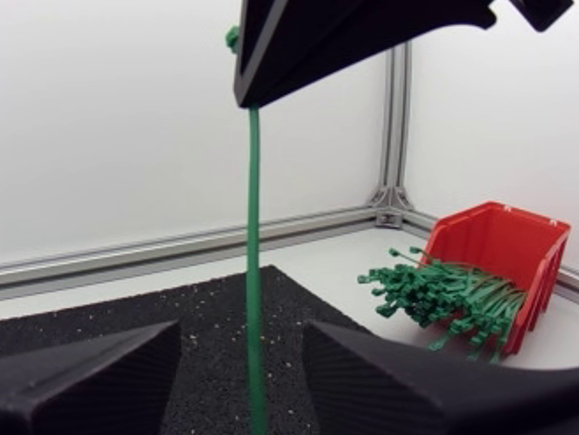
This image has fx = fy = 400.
The point at (229, 168) appears at a camera distance of 25.4 inches.
distance from the point at (386, 252) to the point at (461, 37) is roughly 17.1 inches
Depth-wise, of the point at (483, 44) and the point at (363, 85), the nearer is the point at (483, 44).
The camera's distance to the point at (461, 37) comes out to 26.0 inches.
The picture puts the point at (386, 252) at a depth of 27.3 inches.
The picture puts the point at (73, 67) at a depth of 18.0 inches.
The z-distance from the camera to the point at (569, 335) is 16.8 inches.
